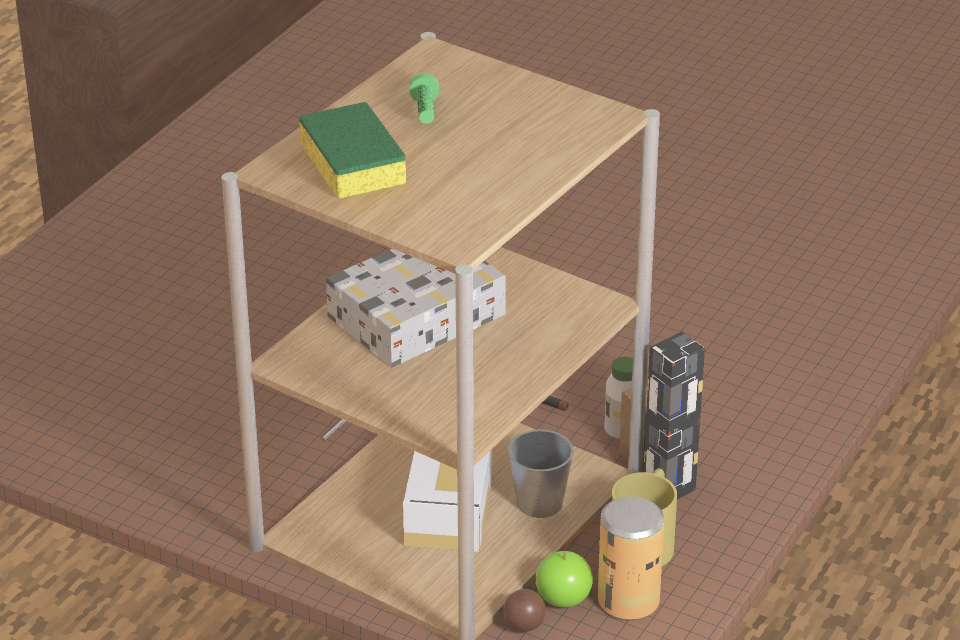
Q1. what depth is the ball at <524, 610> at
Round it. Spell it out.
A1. two hundred fifty-seven centimetres

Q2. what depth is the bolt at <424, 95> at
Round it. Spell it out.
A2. two hundred fifty centimetres

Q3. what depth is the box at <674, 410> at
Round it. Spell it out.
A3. two hundred sixty-eight centimetres

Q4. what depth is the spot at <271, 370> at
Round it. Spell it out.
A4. two hundred fifty-six centimetres

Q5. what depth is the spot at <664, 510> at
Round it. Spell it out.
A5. two hundred sixty-three centimetres

